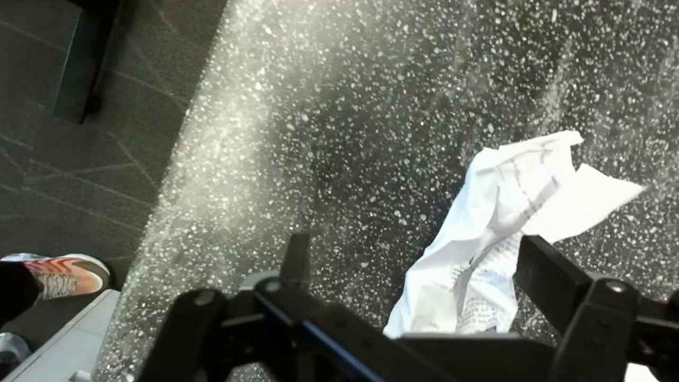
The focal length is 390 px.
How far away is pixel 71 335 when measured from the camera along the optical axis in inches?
33.39

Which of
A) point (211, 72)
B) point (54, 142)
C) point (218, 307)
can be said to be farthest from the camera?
point (54, 142)

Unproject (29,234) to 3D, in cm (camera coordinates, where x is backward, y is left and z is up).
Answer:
(-106.7, 85.2, -11.2)

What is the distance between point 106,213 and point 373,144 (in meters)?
1.069

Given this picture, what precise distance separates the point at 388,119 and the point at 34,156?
3.747 ft

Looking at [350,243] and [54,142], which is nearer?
[350,243]

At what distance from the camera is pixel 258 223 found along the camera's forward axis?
0.238m

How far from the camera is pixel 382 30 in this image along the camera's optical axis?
0.219m

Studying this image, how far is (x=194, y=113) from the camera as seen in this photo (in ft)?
0.728

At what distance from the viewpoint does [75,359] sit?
79.6 cm

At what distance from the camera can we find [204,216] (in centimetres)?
23.5

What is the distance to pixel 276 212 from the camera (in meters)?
0.237

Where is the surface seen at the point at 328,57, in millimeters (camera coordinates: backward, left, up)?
(-220, 7, 77)

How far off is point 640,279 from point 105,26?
3.683 feet

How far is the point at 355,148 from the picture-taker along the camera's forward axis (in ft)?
0.763

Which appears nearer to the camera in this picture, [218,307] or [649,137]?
[218,307]

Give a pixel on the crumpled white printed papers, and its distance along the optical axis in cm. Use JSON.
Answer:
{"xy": [469, 254], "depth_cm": 21.5}

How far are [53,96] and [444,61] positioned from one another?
110.6 cm
